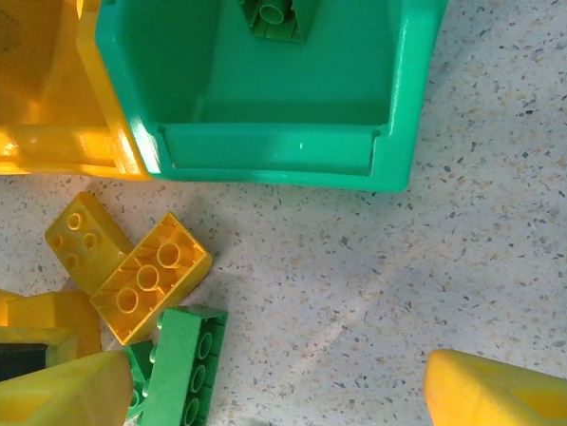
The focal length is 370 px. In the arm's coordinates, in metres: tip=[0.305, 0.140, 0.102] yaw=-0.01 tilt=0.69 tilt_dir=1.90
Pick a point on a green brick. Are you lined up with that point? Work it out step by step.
Green brick: at (272, 17)
Where the gripper would land, going straight down: (326, 336)
Error right in the picture ≈ -0.019 m
Error up in the picture ≈ 0.161 m
Picture right, in the arm's axes = (cos(yaw), sin(yaw)) = (cos(-0.01), sin(-0.01)) = (1.000, -0.010)
Picture up, in the arm's axes = (-sin(yaw), cos(yaw)) = (0.010, 1.000)
Move = error right * picture right + error up * picture up = -0.019 * (1.000, -0.010) + 0.161 * (0.010, 1.000) = (-0.017, 0.161) m
Target = tip + move = (0.305, 0.140) + (-0.017, 0.161) = (0.288, 0.301) m
Distance to move = sqrt((-0.017)^2 + 0.161^2) = 0.162 m
Lined up (within 0.02 m)? 0.162 >= 0.02, so no
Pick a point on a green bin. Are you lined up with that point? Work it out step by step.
Green bin: at (279, 157)
Where the gripper would land, going straight down: (326, 336)
Error right in the picture ≈ -0.012 m
Error up in the picture ≈ 0.077 m
Picture right, in the arm's axes = (cos(yaw), sin(yaw)) = (cos(-0.01), sin(-0.01)) = (1.000, -0.010)
Picture up, in the arm's axes = (-sin(yaw), cos(yaw)) = (0.010, 1.000)
Move = error right * picture right + error up * picture up = -0.012 * (1.000, -0.010) + 0.077 * (0.010, 1.000) = (-0.011, 0.077) m
Target = tip + move = (0.305, 0.140) + (-0.011, 0.077) = (0.294, 0.217) m
Distance to move = sqrt((-0.011)^2 + 0.077^2) = 0.078 m
Lined up (within 0.02 m)? 0.078 >= 0.02, so no
